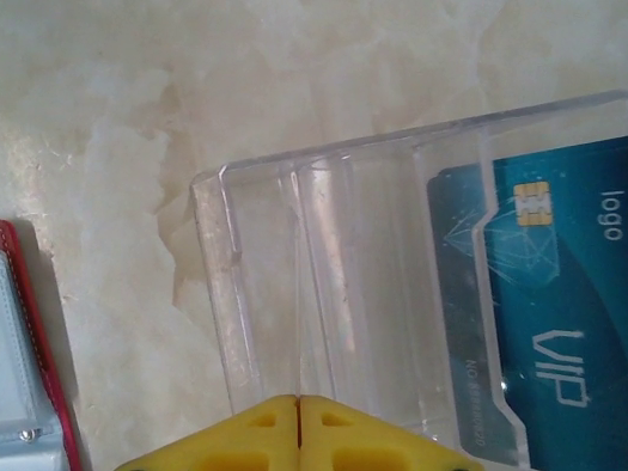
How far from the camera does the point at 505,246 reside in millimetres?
127

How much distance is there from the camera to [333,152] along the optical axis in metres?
0.171

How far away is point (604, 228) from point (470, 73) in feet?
0.271

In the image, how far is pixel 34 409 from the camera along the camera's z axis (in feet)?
0.522

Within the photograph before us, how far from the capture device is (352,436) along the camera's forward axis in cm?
7.3

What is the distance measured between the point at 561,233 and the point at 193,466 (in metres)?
0.100

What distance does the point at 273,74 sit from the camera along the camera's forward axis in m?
0.168

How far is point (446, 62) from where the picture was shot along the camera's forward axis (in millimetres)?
171

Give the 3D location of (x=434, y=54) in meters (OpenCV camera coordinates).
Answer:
(0.043, -0.065, 0.170)

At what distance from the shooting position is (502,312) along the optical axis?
13.0cm

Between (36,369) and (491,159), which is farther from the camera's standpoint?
(36,369)

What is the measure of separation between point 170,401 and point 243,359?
3.3 cm

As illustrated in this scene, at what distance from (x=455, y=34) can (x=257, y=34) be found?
0.230ft

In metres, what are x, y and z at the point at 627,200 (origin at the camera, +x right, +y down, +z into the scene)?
(0.071, -0.008, 0.109)

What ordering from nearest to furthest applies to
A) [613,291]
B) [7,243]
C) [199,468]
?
1. [199,468]
2. [613,291]
3. [7,243]

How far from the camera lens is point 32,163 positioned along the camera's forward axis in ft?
0.546

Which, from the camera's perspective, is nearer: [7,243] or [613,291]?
[613,291]

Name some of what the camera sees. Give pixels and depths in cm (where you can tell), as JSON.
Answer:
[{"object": "clear plastic box", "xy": [377, 299]}, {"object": "blue credit card", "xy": [574, 324], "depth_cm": 12.0}]
